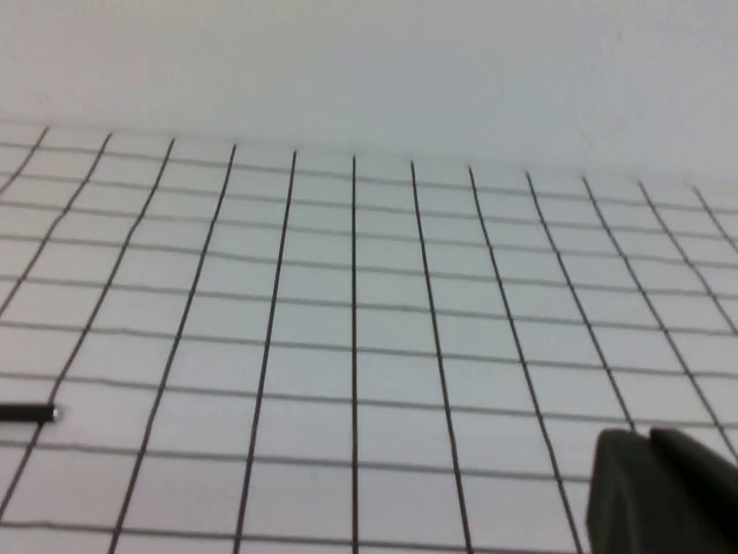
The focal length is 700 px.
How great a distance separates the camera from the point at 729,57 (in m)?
0.71

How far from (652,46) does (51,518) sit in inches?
26.23

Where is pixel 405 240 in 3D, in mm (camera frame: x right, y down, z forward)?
(36, -48, 654)

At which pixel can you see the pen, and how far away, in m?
[28,412], 0.444 m

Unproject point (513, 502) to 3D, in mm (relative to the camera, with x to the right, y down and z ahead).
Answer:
(91, 131, 438)

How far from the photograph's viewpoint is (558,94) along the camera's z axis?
29.00 inches

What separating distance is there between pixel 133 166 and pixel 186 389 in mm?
306

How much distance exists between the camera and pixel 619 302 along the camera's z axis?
2.026ft

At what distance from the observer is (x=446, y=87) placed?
0.73m

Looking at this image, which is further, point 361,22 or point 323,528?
point 361,22

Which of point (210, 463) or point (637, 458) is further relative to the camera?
point (210, 463)

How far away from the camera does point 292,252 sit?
24.26 inches

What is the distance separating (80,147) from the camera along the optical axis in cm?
71.4

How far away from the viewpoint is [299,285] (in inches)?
22.84

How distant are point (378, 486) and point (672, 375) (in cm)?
26.4

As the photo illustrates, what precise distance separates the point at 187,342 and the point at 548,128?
46.5 centimetres

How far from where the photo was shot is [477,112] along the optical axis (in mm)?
751

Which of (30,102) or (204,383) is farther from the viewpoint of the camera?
(30,102)
